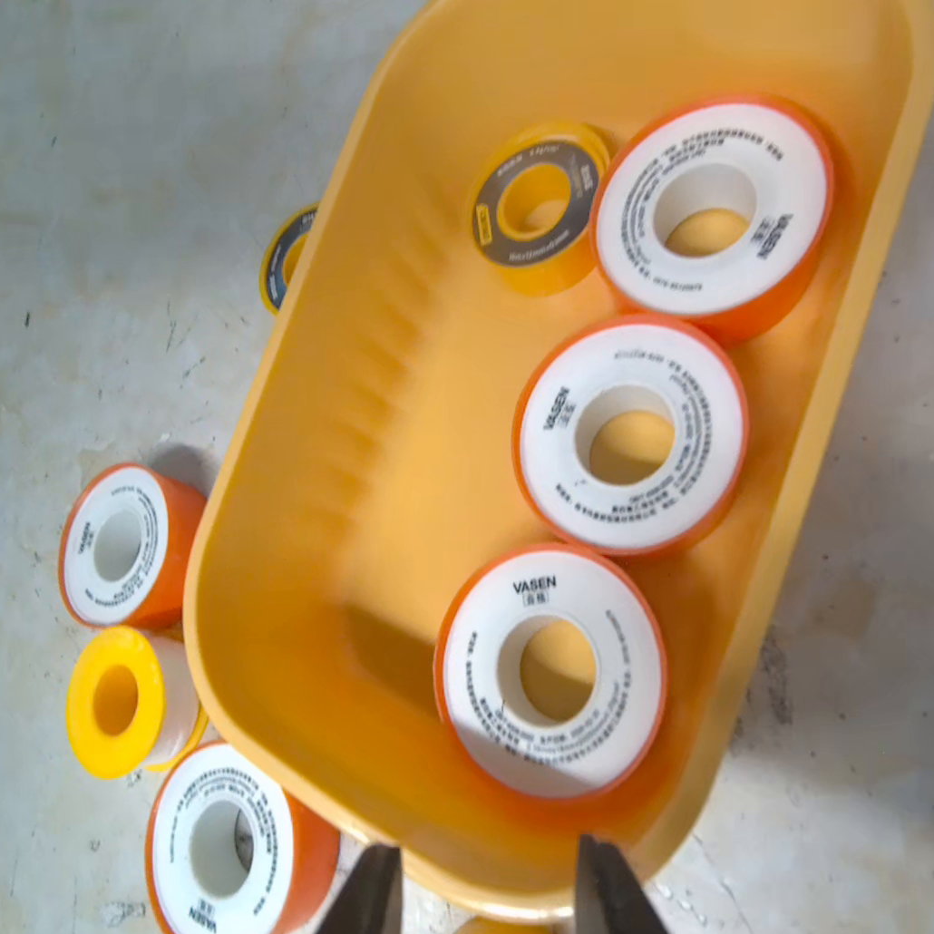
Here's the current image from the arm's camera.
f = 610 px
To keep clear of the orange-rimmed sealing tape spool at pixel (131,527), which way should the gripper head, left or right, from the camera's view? right
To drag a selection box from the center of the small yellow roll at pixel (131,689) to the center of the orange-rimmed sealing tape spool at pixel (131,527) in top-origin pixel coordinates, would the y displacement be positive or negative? negative
